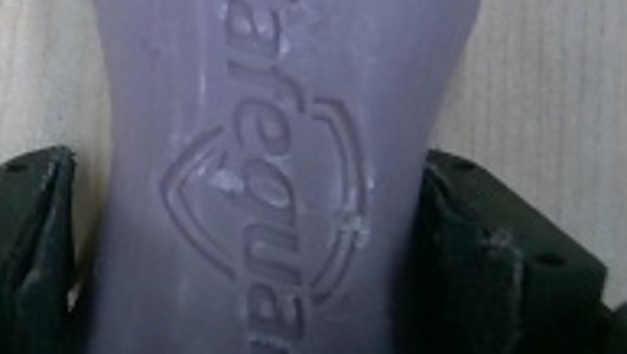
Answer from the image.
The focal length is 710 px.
[request] Of the spot at pixel x=310, y=99 and the spot at pixel x=566, y=118, which is a longer way from the camera?
[reply] the spot at pixel x=566, y=118
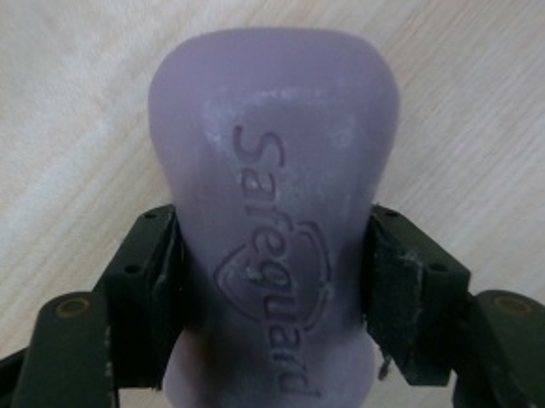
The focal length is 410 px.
[request] Of the spot at pixel x=343, y=384 and the spot at pixel x=463, y=133, which is a longer way from the camera?
[reply] the spot at pixel x=463, y=133
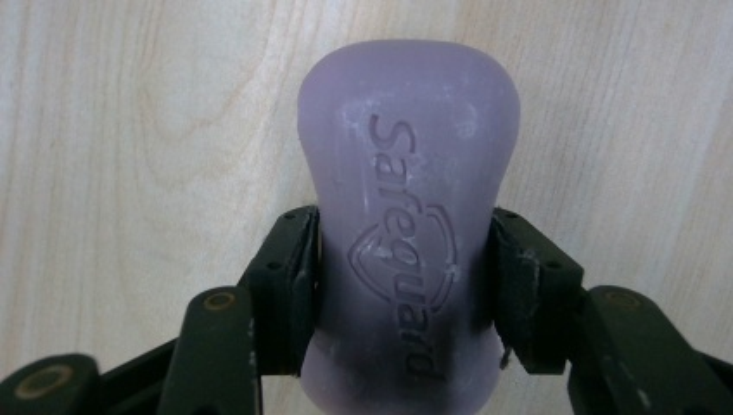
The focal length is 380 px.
[request] Of the spot at pixel x=481, y=82 and the spot at pixel x=635, y=130, which is a longer way from the camera?
[reply] the spot at pixel x=635, y=130
